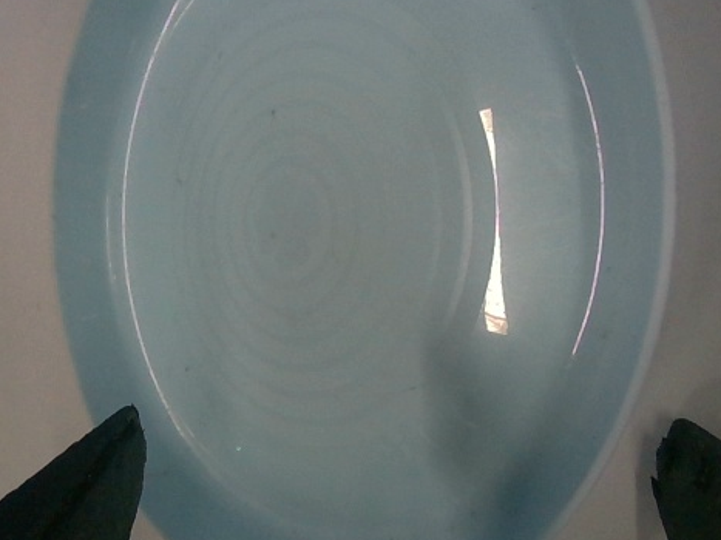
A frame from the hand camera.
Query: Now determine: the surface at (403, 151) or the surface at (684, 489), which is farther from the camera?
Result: the surface at (403, 151)
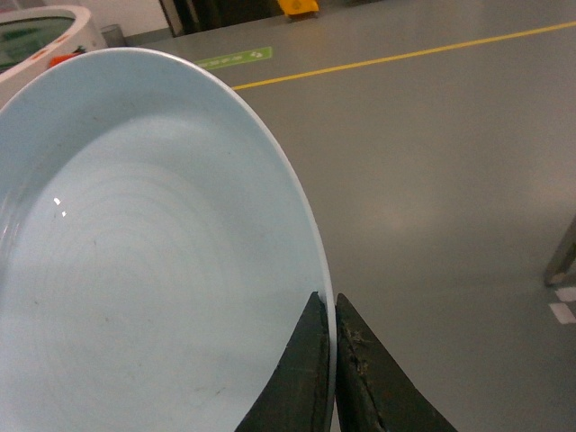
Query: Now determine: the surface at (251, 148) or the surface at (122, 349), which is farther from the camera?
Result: the surface at (122, 349)
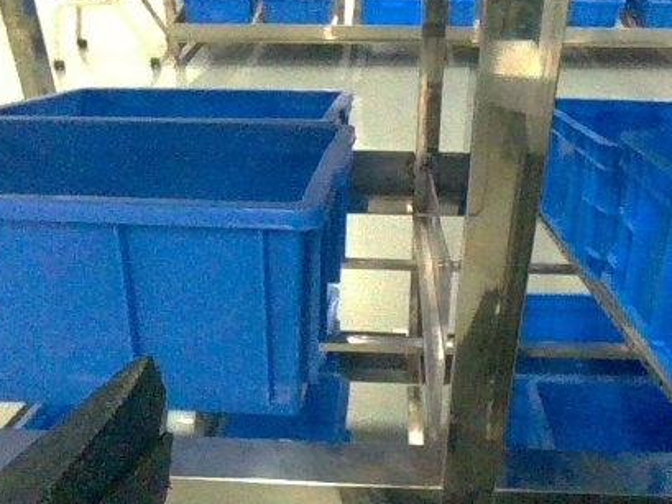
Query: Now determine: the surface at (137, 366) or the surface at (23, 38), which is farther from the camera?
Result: the surface at (23, 38)
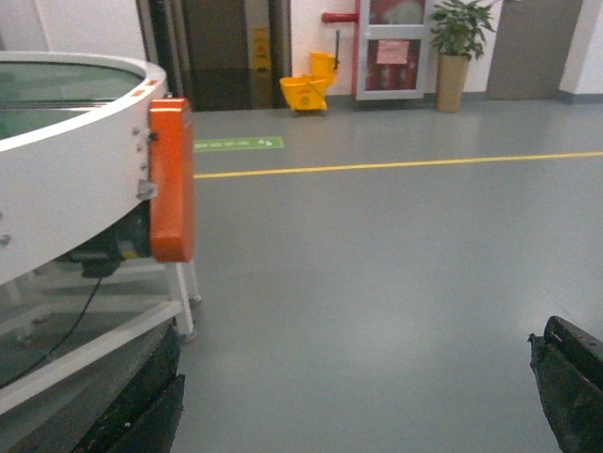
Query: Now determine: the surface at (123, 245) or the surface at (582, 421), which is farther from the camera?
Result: the surface at (123, 245)
